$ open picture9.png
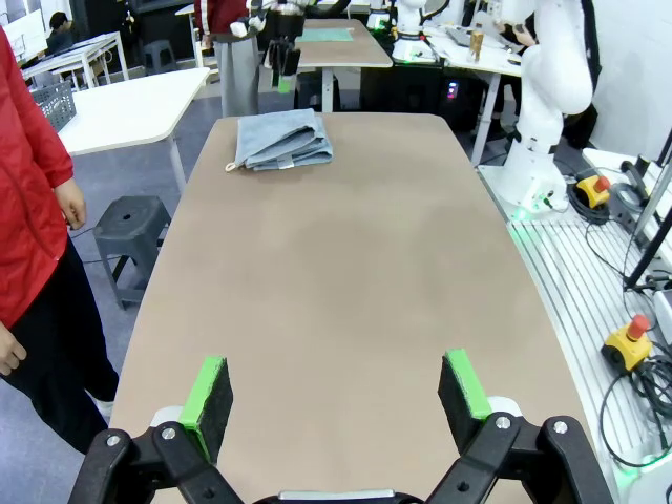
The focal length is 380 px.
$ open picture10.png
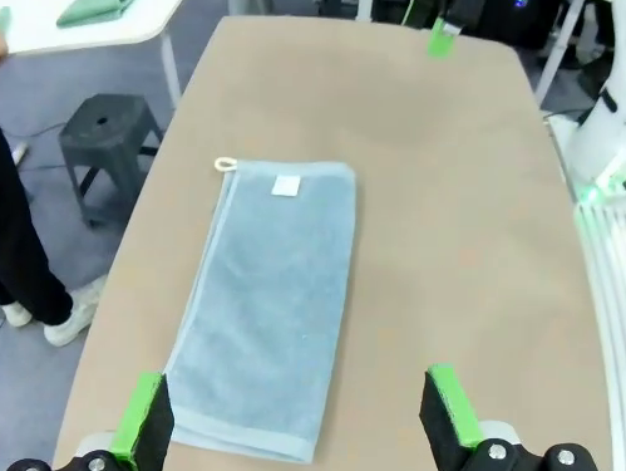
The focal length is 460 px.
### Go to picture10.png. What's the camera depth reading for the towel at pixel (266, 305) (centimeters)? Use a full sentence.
In camera coordinates, the towel at pixel (266, 305) has a depth of 48.7 cm.

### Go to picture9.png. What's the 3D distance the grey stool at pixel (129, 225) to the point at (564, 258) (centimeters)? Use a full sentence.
The vector from the grey stool at pixel (129, 225) to the point at (564, 258) has a length of 144.0 cm.

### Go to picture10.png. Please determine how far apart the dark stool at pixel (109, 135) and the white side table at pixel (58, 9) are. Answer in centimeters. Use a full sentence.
The distance separating the dark stool at pixel (109, 135) and the white side table at pixel (58, 9) is roughly 44.9 cm.

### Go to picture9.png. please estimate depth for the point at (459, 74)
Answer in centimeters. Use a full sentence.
The point at (459, 74) is at a depth of 251.2 cm.

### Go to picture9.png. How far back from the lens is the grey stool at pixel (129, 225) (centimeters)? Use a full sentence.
The z-distance from the camera to the grey stool at pixel (129, 225) is 132.5 cm.

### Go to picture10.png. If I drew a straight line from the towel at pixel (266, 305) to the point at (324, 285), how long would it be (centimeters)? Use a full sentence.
The segment joining the towel at pixel (266, 305) and the point at (324, 285) has a length of 6.8 cm.

